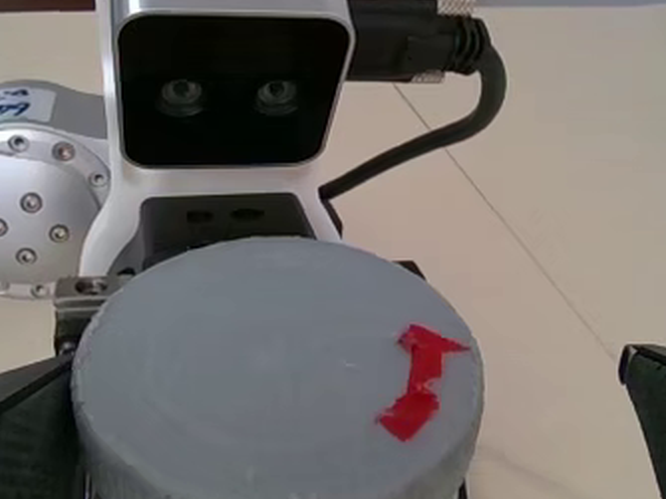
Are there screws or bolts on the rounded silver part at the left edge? Yes, several screws or bolts can be seen on it.
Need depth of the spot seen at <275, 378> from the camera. Maybe 8.5 cm.
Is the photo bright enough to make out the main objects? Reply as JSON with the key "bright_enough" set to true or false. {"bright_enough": true}
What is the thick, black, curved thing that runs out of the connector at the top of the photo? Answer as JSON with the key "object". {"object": "cable"}
